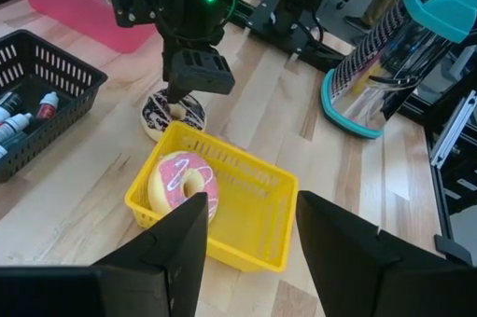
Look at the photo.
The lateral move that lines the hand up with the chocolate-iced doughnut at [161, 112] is 92 mm to the left.
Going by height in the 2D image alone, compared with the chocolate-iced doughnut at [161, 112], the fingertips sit lower.
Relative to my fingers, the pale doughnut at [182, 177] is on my left.
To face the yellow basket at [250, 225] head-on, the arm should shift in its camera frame down.
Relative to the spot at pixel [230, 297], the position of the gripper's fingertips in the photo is higher.
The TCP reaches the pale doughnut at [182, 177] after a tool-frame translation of 56 mm to the left, 67 mm down and 169 mm forward.
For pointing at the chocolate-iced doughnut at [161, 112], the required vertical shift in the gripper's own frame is down.
